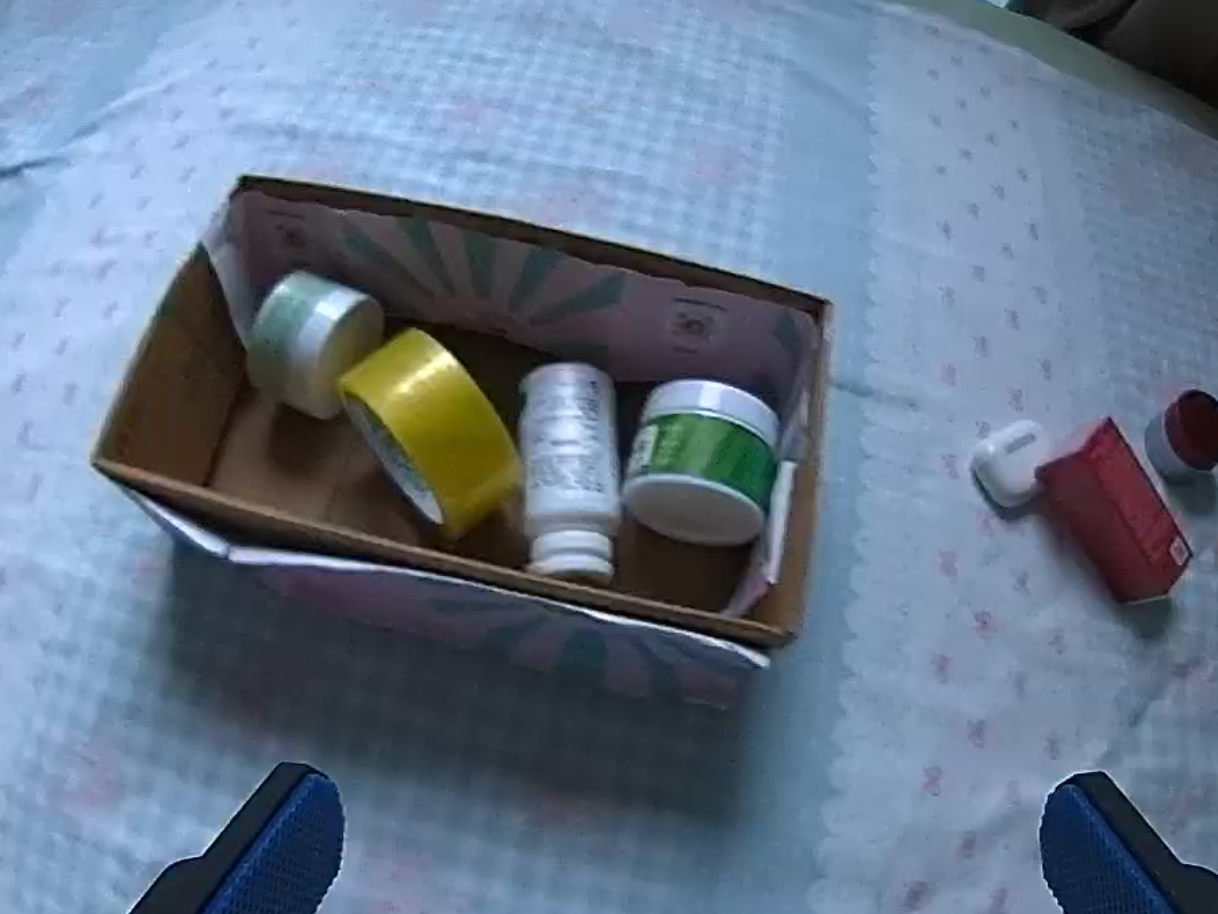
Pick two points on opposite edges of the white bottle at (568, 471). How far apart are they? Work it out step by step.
Actual size: about 4.4 cm
Opposite edges: (525, 474), (618, 469)
Size in the image = sqrt((618 - 525)^2 + (474 - 469)^2) = 93 px
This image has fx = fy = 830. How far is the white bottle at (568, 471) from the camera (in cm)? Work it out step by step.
Depth = focal length * actual size / size in the image = 830 * 4.4 / 93 = 39.3 cm
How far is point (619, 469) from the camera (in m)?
0.43
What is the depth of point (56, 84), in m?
0.48
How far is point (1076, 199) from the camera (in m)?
0.57
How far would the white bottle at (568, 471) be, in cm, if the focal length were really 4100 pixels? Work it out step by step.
Depth = focal length * actual size / size in the image = 4100 * 4.4 / 93 = 194.0 cm
